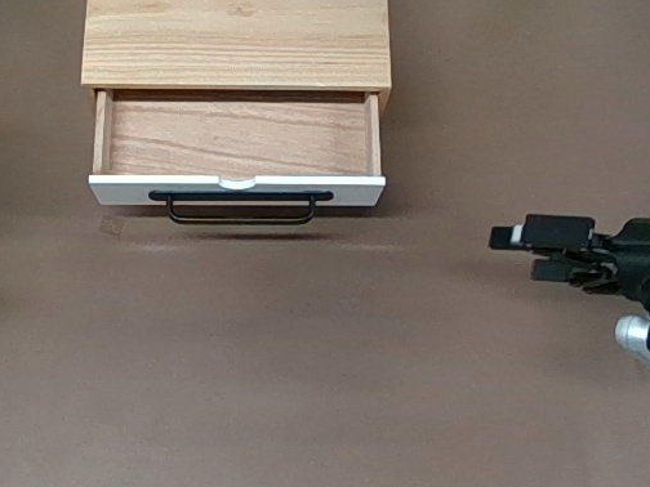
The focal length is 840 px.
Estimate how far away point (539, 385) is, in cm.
104.2
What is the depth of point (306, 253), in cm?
109.9
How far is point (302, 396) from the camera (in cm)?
103.8
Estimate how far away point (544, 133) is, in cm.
115.1
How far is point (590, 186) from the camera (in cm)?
112.6
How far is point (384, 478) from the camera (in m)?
1.008
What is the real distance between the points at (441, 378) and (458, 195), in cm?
24.5
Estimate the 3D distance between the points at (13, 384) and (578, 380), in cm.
69.9
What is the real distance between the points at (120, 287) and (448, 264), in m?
0.425
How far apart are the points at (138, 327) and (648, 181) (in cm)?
70.6
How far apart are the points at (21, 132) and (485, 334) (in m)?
0.672
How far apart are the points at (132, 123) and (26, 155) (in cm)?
20.7
